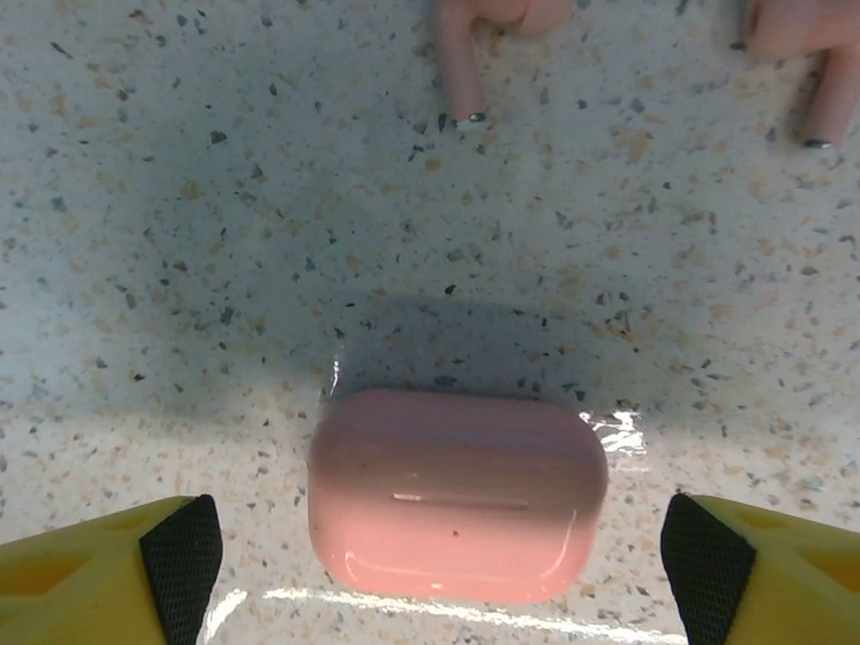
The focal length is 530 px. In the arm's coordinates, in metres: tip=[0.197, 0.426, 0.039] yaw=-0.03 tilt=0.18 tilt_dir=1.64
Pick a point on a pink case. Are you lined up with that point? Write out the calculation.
Pink case: at (457, 499)
Going straight down, the gripper lands at: (440, 505)
Gap right in the image ≈ 0.003 m
Gap up in the image ≈ 0.001 m
Image right, in the arm's axes = (cos(yaw), sin(yaw)) = (cos(-0.03), sin(-0.03)) = (1.000, -0.030)
Image up, in the arm's axes = (-sin(yaw), cos(yaw)) = (0.030, 1.000)
Move = gap right × image right + gap up × image up = 0.003 × (1.000, -0.030) + 0.001 × (0.030, 1.000) = (0.003, 0.001) m
Target = tip + move = (0.197, 0.426) + (0.003, 0.001) = (0.200, 0.427) m
Length of the move = √(0.003² + 0.001²) = 0.003 m
Lined up (within 0.02 m)? 0.003 < 0.02, so yes
